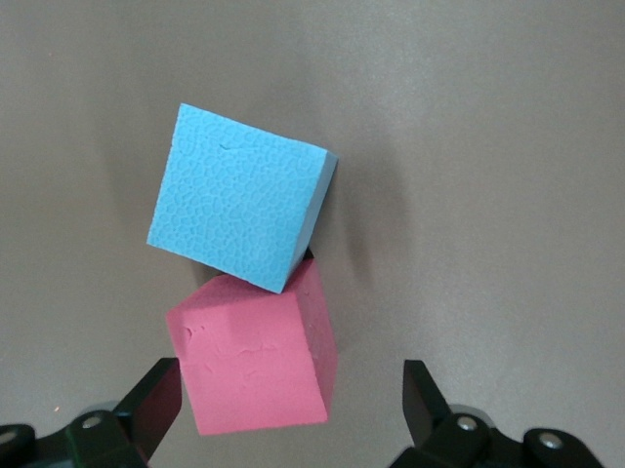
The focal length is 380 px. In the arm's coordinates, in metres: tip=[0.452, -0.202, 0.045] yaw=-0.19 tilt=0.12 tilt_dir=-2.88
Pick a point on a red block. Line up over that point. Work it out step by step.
Red block: pixel (257, 361)
Spot straight below the gripper: (291, 381)
Error right in the image ≈ -0.013 m
Error up in the image ≈ 0.012 m
Image right, in the arm's axes = (cos(yaw), sin(yaw)) = (cos(-0.19), sin(-0.19)) = (0.982, -0.189)
Image up, in the arm's axes = (-sin(yaw), cos(yaw)) = (0.189, 0.982)
Move = error right × image right + error up × image up = -0.013 × (0.982, -0.189) + 0.012 × (0.189, 0.982) = (-0.010, 0.014) m
Target = tip + move = (0.452, -0.202) + (-0.010, 0.014) = (0.442, -0.188) m
Length of the move = √((-0.010)² + 0.014²) = 0.017 m
Lined up to begin with (within 0.02 m)? 0.017 < 0.02, so yes
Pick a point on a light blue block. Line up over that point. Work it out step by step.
Light blue block: pixel (238, 211)
Spot straight below the gripper: (291, 381)
Error right in the image ≈ -0.017 m
Error up in the image ≈ 0.075 m
Image right, in the arm's axes = (cos(yaw), sin(yaw)) = (cos(-0.19), sin(-0.19)) = (0.982, -0.189)
Image up, in the arm's axes = (-sin(yaw), cos(yaw)) = (0.189, 0.982)
Move = error right × image right + error up × image up = -0.017 × (0.982, -0.189) + 0.075 × (0.189, 0.982) = (-0.003, 0.077) m
Target = tip + move = (0.452, -0.202) + (-0.003, 0.077) = (0.449, -0.125) m
Length of the move = √((-0.003)² + 0.077²) = 0.077 m
Lined up to begin with (within 0.02 m)? 0.077 ≥ 0.02, so no
